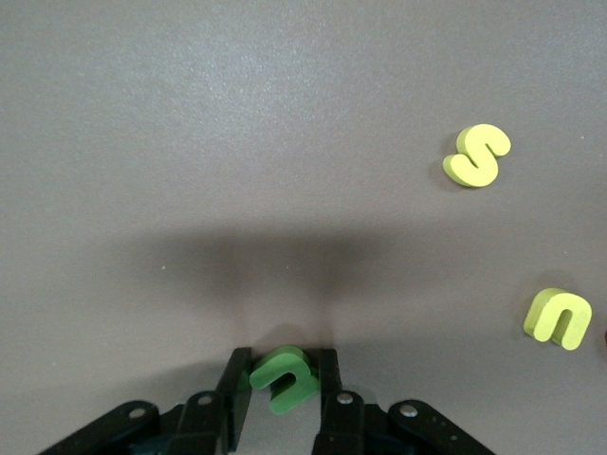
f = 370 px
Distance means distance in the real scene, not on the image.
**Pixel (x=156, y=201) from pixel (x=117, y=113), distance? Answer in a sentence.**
The vector from pixel (x=156, y=201) to pixel (x=117, y=113) has a length of 0.035 m.

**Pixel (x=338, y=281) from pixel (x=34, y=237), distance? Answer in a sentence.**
The vector from pixel (x=338, y=281) to pixel (x=34, y=237) has a length of 0.119 m.

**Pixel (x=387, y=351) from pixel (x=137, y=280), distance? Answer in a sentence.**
The vector from pixel (x=387, y=351) to pixel (x=137, y=280) has a length of 0.108 m.

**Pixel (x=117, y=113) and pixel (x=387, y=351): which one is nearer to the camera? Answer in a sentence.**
Checking pixel (x=117, y=113) against pixel (x=387, y=351), the one with less depth is pixel (x=117, y=113).

